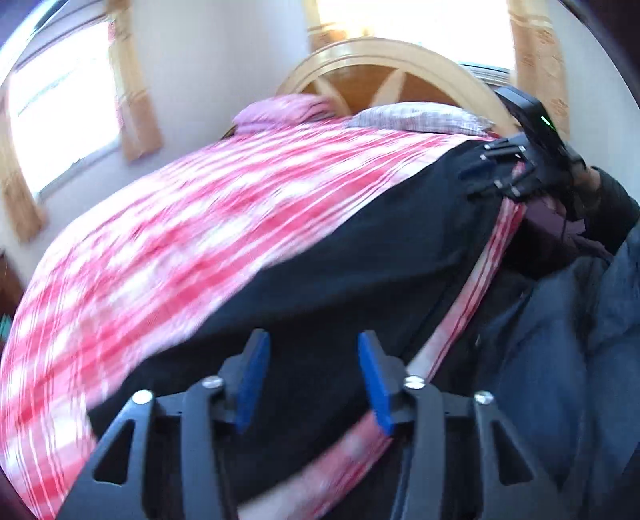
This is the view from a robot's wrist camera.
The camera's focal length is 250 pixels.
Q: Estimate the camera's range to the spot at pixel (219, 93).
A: 1799mm
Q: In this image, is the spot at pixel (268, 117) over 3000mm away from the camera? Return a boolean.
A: false
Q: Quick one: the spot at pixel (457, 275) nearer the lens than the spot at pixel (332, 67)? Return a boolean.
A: true
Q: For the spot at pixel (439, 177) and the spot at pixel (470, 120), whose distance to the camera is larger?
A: the spot at pixel (470, 120)
